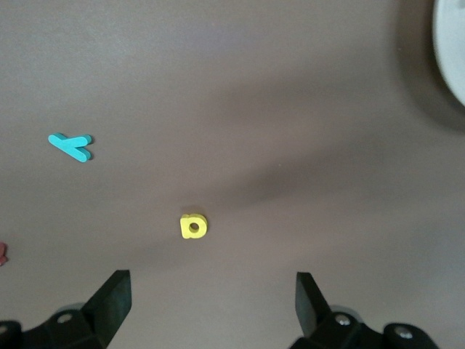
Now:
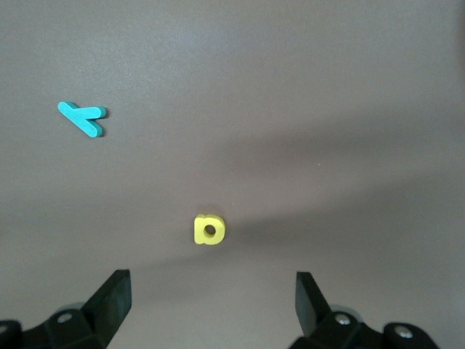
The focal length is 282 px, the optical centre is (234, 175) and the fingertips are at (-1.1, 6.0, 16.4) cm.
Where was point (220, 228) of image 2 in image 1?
[203, 224]
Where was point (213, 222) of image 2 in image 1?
[196, 220]
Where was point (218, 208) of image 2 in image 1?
[199, 208]
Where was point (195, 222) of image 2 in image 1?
[181, 222]
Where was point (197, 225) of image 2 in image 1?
[183, 224]
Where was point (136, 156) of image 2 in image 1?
[123, 173]
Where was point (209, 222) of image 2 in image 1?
[193, 220]
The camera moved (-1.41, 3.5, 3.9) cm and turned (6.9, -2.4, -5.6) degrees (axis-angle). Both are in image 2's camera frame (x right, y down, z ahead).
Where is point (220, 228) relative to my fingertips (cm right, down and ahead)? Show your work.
Match in image 1: (203, 224)
Lens distortion: small
Corrected for the turn = (203, 224) rotated by (-6.9, 2.4, 5.6) degrees = (208, 257)
Shift in y = 257 − 228 = 29 px
Pixels from centre = 257 − 175 = 82 px
Depth = (focal length × move down − pixels from centre × move ahead) / shift = (282 × 3.5 − 82 × 3.9) / 29 = (987 − 319.8) / 29 = 667.2 / 29 = 23.0 cm
Right of the camera = (x − centre x) × depth / focal length = (220 − 234) × 23.0 / 282 = -1.1 cm
Down from the camera = (y − centre y) × depth / focal length = (228 − 175) × 23.0 / 282 = 4.3 cm
Offset = (right, down, depth) − fingertips = (-1.1, 4.3, 23.0) − (-1.1, 6.0, 16.4) = (0.0, -1.7, 6.6) cm
Is that point where the fingertips would close? no
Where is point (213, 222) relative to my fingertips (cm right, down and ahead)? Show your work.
Match in image 1: (196, 220)
Lens distortion: small
Corrected for the turn = (196, 220) rotated by (-6.9, 2.4, 5.6) degrees = (201, 252)
Shift in y = 252 − 222 = 30 px
Pixels from centre = 252 − 175 = 77 px
Depth = (focal length × move down − pixels from centre × move ahead) / shift = (282 × 3.5 − 77 × 3.9) / 30 = (987 − 300.3) / 30 = 686.7 / 30 = 22.9 cm
Right of the camera = (x − centre x) × depth / focal length = (213 − 234) × 22.9 / 282 = -1.7 cm
Down from the camera = (y − centre y) × depth / focal length = (222 − 175) × 22.9 / 282 = 3.8 cm
Offset = (right, down, depth) − fingertips = (-1.7, 3.8, 22.9) − (-1.1, 6.0, 16.4) = (-0.6, -2.2, 6.5) cm
Is that point where the fingertips would close? no
